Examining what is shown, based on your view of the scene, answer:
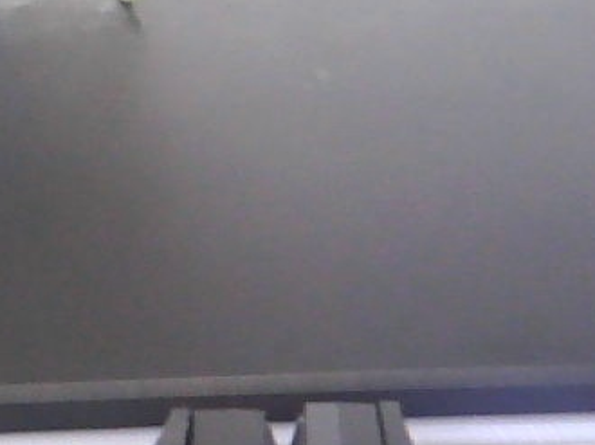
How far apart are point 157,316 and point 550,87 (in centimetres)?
26.4

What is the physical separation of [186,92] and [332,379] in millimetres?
238

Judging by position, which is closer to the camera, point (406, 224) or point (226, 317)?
point (226, 317)

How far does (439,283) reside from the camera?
0.35 metres

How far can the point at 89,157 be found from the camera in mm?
441

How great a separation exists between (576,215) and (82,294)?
0.21 meters

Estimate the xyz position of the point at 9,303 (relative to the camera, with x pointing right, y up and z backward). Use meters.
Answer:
(-0.114, -0.032, -0.351)

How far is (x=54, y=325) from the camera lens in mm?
340

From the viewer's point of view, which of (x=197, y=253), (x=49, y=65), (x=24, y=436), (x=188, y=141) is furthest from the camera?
(x=49, y=65)

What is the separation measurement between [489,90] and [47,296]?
263mm

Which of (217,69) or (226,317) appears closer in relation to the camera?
(226,317)

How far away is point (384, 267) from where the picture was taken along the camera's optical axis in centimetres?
36.2

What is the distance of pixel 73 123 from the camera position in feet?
1.54

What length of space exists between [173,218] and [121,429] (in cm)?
11.1

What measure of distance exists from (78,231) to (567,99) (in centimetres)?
26.2

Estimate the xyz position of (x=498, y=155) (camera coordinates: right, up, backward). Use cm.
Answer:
(9.7, 3.2, -43.1)

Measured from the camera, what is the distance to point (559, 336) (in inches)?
12.87

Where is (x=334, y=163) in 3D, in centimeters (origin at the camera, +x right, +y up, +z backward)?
(1.8, 2.9, -42.9)

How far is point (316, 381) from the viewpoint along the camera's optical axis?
312 mm

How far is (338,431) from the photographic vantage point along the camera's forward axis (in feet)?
0.36

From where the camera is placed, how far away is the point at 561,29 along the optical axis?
0.55m

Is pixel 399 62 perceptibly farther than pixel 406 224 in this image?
Yes

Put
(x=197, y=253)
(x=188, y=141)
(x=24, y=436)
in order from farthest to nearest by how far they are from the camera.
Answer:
(x=188, y=141), (x=197, y=253), (x=24, y=436)
